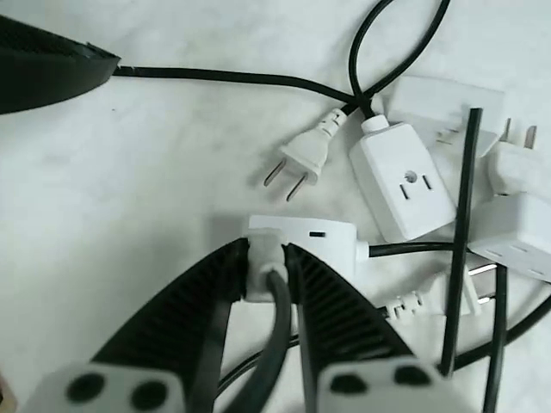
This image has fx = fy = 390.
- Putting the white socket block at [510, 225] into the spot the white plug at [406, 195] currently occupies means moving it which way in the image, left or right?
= left
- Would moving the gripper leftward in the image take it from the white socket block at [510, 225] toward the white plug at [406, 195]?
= yes
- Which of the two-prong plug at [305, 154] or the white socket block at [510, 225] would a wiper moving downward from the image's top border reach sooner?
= the two-prong plug
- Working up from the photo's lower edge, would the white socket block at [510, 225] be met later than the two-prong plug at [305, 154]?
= no
